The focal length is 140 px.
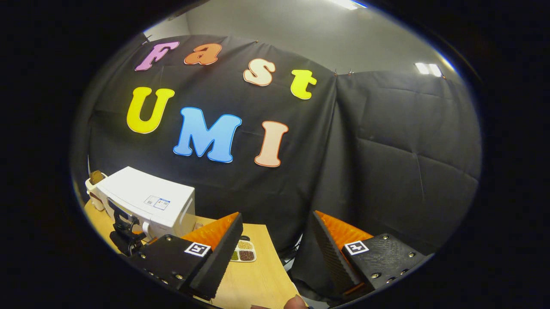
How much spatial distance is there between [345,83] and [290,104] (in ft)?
1.692

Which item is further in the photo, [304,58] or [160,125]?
[304,58]

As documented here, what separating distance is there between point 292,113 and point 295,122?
65 mm

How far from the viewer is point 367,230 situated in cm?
46.7

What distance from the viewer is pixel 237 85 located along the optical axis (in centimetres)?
63.8

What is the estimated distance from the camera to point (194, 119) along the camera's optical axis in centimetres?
58.6

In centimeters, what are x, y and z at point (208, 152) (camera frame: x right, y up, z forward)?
(-34.3, 3.0, 64.0)

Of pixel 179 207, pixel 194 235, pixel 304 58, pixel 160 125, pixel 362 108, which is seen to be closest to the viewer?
pixel 194 235

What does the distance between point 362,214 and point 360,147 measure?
0.401m

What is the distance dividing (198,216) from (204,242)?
72.3cm

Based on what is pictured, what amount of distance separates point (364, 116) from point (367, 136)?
152 mm

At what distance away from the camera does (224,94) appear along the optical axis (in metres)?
0.620

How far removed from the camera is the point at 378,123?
22.02 inches

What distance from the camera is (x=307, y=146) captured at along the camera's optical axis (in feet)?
2.781

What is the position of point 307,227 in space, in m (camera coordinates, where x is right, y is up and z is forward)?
(0.176, -0.446, 0.667)

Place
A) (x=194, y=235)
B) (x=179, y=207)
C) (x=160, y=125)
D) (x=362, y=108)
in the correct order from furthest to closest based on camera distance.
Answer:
(x=362, y=108)
(x=160, y=125)
(x=179, y=207)
(x=194, y=235)

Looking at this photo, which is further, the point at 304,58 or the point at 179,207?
the point at 304,58

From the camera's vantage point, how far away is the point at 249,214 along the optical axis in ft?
2.486

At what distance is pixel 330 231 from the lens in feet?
0.316

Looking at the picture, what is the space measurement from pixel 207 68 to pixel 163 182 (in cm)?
71.1

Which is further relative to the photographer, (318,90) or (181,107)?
(318,90)

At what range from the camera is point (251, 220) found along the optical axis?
2.502 feet

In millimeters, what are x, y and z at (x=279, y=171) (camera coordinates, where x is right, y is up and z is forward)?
(22, -96, 798)
